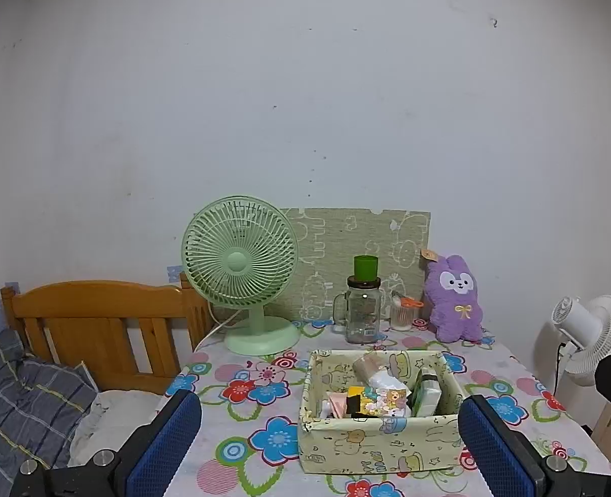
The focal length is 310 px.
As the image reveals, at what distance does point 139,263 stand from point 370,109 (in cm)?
72.3

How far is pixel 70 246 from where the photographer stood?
2.558ft

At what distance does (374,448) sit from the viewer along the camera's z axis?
0.930 feet

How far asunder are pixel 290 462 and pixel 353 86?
0.779 meters

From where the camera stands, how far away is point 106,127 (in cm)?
71.9

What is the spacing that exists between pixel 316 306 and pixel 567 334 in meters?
0.728

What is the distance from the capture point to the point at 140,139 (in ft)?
2.382

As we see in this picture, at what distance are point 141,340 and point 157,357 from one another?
0.074 m

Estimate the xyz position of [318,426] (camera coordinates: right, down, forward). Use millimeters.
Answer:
(11, 179, 278)

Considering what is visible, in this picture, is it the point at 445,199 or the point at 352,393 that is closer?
the point at 352,393

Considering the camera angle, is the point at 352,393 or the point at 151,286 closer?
the point at 352,393

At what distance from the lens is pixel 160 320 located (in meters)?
0.777

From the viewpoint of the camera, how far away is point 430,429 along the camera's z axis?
272 millimetres

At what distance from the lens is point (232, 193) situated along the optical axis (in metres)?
0.749

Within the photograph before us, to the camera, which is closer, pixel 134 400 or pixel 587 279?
pixel 134 400

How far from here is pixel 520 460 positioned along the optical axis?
0.053 meters

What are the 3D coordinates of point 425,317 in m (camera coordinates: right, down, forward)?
(0.314, 0.174, 0.757)

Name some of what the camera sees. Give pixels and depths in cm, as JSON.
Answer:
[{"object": "pale yellow fabric box", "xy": [378, 446], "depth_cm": 28.3}, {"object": "green lid", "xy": [366, 268], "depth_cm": 63.6}, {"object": "purple plush rabbit", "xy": [457, 305], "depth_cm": 64.0}, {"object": "small jar", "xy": [403, 313], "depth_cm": 69.6}, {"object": "wooden bed headboard", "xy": [103, 325], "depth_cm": 78.5}, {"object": "green desk fan", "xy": [244, 269], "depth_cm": 53.9}]
